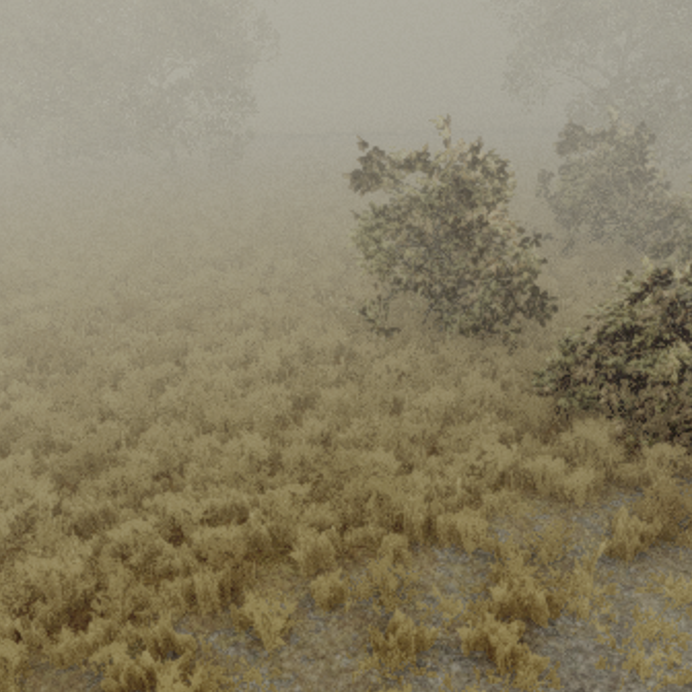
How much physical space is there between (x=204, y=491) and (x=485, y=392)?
478 centimetres

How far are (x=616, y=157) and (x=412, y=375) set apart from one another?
34.6 feet

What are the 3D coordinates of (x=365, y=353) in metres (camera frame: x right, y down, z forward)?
(0.34, 0.20, 11.90)

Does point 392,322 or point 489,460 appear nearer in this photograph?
point 489,460

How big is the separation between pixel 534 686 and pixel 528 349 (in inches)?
301

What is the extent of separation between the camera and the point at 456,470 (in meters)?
8.34

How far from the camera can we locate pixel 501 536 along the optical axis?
24.3 ft

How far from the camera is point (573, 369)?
387 inches

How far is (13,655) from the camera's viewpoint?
200 inches

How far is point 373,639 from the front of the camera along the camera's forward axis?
5559mm

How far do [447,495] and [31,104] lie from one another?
28948 mm

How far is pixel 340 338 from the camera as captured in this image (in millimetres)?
12172

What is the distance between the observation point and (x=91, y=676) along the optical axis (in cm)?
534

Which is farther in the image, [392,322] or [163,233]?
[163,233]

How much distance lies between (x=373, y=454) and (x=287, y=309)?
18.2 feet

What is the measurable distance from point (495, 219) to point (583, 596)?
672 cm

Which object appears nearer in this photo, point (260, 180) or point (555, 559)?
point (555, 559)

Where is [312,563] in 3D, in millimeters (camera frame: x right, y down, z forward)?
(-369, 2370, 6852)

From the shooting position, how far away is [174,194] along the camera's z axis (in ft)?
84.4

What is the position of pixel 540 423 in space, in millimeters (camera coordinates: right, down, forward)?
(2899, 1212, 9910)

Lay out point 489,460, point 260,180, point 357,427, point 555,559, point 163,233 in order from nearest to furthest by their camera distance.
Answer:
point 555,559 → point 489,460 → point 357,427 → point 163,233 → point 260,180

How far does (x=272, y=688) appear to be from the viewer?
5209 millimetres

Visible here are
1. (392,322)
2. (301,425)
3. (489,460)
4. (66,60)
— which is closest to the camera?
(489,460)
